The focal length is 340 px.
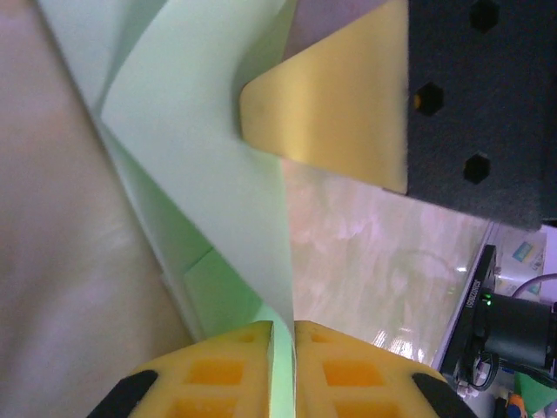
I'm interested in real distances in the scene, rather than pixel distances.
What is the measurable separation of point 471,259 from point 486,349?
0.088 m

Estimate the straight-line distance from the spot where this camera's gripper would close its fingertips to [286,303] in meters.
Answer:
0.008

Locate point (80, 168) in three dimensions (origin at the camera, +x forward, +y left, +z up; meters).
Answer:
(0.060, 0.035, 0.007)

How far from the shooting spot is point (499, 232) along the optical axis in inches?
19.57

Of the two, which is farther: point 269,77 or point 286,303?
point 286,303

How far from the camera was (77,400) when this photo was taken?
0.063 meters

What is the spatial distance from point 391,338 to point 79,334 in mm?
168

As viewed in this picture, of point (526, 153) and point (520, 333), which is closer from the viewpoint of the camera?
point (526, 153)

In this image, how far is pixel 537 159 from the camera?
0.220ft

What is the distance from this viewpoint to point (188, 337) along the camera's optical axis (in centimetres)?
8.2

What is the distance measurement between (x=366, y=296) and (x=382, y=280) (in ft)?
0.056

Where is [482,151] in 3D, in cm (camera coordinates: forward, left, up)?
(6.6, -3.9, 1.1)

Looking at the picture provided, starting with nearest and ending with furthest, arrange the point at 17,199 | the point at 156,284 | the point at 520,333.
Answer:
1. the point at 17,199
2. the point at 156,284
3. the point at 520,333

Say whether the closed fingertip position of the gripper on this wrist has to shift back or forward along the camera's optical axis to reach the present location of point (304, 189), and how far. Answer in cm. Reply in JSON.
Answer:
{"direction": "forward", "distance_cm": 1.7}

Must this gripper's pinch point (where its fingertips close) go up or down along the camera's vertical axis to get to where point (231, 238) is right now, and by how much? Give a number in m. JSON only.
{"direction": "up", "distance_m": 0.022}

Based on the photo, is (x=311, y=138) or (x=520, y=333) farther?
(x=520, y=333)

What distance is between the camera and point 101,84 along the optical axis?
0.061 m

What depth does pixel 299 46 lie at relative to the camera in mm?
104

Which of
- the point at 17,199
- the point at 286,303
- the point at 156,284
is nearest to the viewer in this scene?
the point at 17,199

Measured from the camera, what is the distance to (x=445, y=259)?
0.873 feet

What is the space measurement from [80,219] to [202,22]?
0.050 metres

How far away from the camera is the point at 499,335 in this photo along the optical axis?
0.323 meters

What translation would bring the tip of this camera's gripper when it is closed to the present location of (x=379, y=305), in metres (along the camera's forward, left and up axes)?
(0.076, -0.049, -0.019)

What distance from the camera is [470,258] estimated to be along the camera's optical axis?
34.8cm

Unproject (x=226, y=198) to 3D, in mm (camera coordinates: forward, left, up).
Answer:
(86, 13, 2)

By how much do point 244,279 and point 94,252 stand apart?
40mm

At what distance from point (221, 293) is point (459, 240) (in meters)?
0.276
